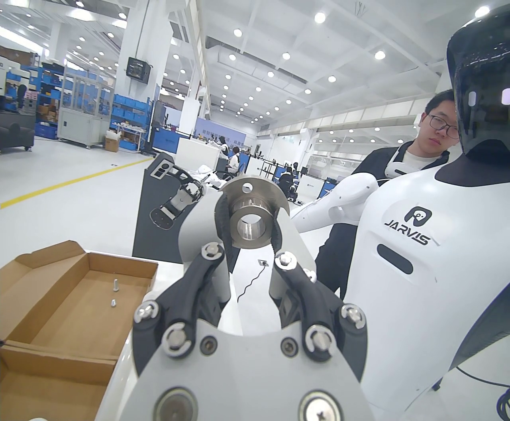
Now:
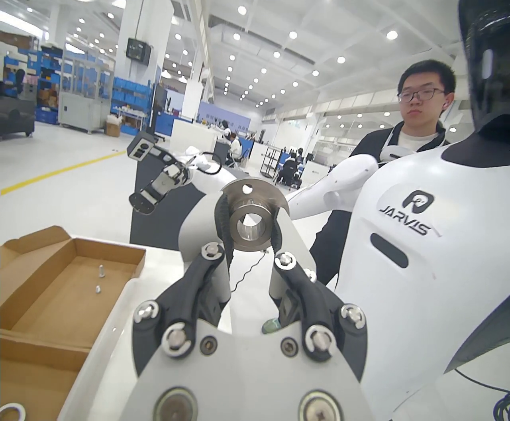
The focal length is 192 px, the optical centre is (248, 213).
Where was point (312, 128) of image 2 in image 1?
[306, 143]
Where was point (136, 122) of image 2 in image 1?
[135, 138]
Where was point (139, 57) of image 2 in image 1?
[139, 75]
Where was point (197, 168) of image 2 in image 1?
[211, 186]
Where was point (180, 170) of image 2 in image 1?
[198, 188]
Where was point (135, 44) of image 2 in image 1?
[135, 63]
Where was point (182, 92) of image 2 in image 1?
[179, 108]
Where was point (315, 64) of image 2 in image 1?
[307, 83]
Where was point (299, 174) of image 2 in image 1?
[294, 187]
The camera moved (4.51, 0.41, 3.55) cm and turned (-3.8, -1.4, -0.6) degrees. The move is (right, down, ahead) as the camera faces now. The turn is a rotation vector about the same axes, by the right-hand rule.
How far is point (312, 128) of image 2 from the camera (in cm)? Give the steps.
Same point in image 1: (306, 143)
Lens distortion: small
Corrected for the turn = (306, 143) rotated by (3.8, 1.4, 0.6) degrees = (314, 128)
Disparity in x = 314 - 312 = 2 px, too small to triangulate
Depth by eye ≈ 723.3 cm
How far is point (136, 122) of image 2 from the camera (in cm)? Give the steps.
Same point in image 1: (135, 138)
Lens distortion: small
Corrected for the turn = (135, 138) rotated by (3.8, 1.4, 0.6) degrees = (139, 123)
Disparity in x = 139 - 136 = 3 px, too small to triangulate
Depth by eye ≈ 524.3 cm
